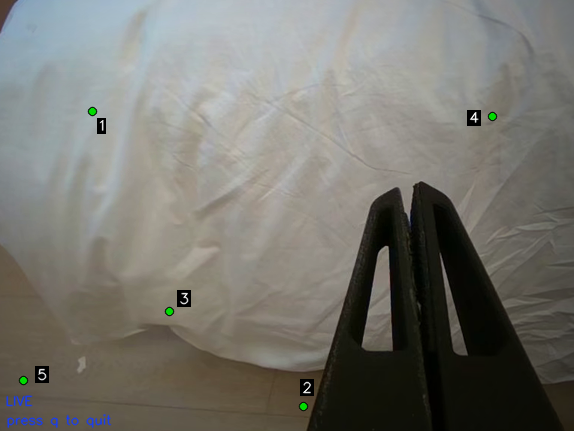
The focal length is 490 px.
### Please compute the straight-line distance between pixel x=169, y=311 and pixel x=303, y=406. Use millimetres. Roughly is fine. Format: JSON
{"value_mm": 302}

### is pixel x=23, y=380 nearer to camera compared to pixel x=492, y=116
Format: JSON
{"value": false}

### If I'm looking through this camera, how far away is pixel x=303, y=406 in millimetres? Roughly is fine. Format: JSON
{"value_mm": 770}

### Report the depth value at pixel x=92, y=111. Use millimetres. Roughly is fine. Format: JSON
{"value_mm": 503}

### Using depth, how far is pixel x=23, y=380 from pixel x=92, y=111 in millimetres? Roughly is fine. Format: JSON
{"value_mm": 632}

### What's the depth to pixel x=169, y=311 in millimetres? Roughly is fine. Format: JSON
{"value_mm": 596}

